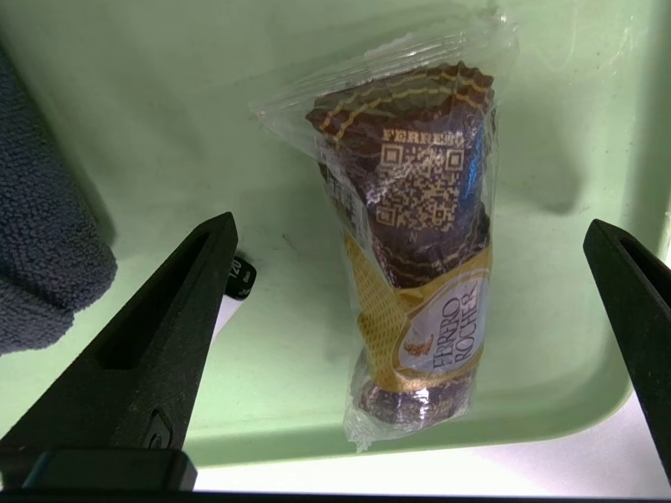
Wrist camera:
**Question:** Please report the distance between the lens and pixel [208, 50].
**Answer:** 11.2 centimeters or so.

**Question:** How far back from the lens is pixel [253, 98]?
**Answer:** Its depth is about 11.8 centimeters.

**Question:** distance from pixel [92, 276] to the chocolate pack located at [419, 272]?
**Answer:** Just about 8.8 centimeters.

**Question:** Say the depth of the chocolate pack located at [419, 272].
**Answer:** It's about 9.2 centimeters away.

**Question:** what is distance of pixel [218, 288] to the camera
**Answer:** Looks like 11.0 centimeters.

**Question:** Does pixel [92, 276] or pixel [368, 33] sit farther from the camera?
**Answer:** Pixel [92, 276].

